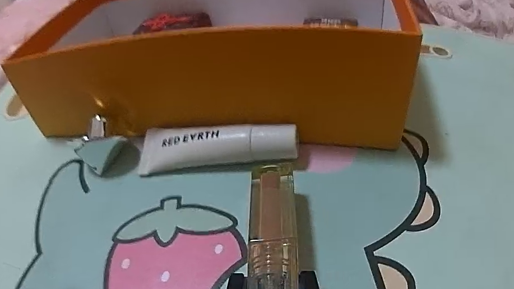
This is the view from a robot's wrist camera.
- If a robot mixed up left and right and fetched what it thought was the left one of the white RED EARTH tube and the silver triangular bottle at column 101, row 149 in this image, which would it bring, the silver triangular bottle at column 101, row 149 or the white RED EARTH tube?
- the white RED EARTH tube
- If this photo were rotated 90 degrees clockwise, would the silver triangular bottle at column 101, row 149 be below or above the white RED EARTH tube?
- above
